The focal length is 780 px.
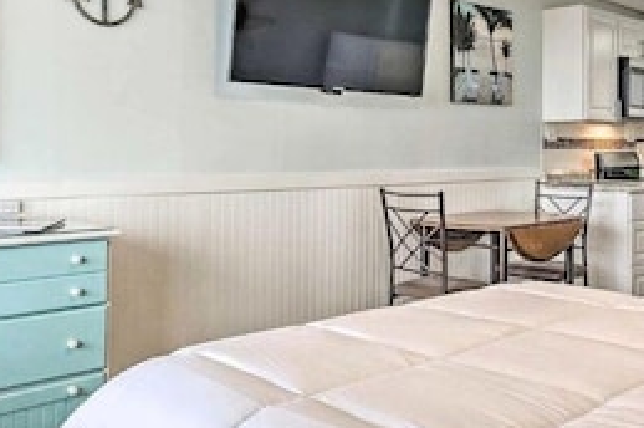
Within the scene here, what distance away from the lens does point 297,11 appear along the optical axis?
3664 mm

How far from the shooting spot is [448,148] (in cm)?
468

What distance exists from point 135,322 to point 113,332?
0.10m

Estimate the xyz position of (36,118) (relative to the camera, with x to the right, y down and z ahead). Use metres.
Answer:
(-1.07, -0.36, 2.97)

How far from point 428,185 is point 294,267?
1096 mm

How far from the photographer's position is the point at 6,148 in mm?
2901

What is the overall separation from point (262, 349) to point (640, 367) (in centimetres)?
82

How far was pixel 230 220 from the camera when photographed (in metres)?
3.59

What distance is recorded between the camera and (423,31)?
14.0 ft

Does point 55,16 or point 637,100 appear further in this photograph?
point 637,100

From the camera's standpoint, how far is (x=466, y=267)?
470cm

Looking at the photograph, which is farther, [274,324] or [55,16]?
[274,324]

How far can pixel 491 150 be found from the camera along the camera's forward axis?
499 centimetres

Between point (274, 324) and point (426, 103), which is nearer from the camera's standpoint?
point (274, 324)

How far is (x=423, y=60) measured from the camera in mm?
4324

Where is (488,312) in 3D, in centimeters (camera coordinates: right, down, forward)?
(47, 27, 216)

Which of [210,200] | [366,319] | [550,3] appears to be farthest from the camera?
[550,3]

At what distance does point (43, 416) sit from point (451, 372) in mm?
1556

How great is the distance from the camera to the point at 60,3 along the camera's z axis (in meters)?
3.00

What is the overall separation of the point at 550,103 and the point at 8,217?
382 centimetres

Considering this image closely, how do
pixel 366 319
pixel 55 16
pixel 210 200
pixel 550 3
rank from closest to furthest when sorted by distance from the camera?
pixel 366 319
pixel 55 16
pixel 210 200
pixel 550 3

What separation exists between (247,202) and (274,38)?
0.77m

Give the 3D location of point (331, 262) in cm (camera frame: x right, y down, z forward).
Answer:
(6, 25, 403)
